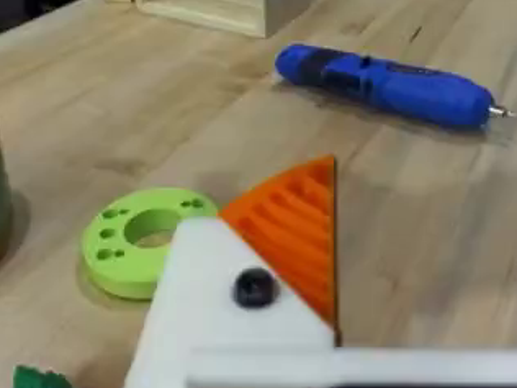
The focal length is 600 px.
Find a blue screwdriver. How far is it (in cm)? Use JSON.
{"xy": [437, 97], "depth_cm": 50.4}
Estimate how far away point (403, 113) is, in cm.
53.0
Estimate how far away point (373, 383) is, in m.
0.099
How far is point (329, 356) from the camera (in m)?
0.102
